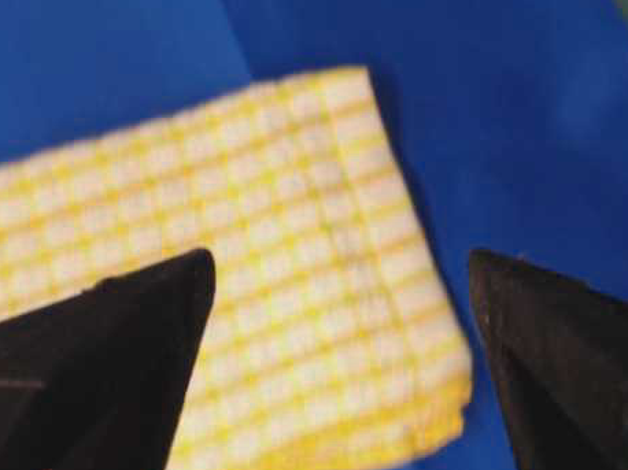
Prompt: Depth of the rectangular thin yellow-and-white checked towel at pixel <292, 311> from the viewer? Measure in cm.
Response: 30.4cm, roughly.

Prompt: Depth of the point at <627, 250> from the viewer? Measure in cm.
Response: 31.3cm, roughly.

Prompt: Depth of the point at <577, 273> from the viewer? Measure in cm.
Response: 31.1cm, roughly.

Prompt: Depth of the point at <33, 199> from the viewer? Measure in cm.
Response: 31.8cm, roughly.

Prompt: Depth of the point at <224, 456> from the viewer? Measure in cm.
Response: 28.9cm, roughly.

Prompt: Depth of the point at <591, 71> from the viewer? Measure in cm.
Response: 33.8cm, roughly.

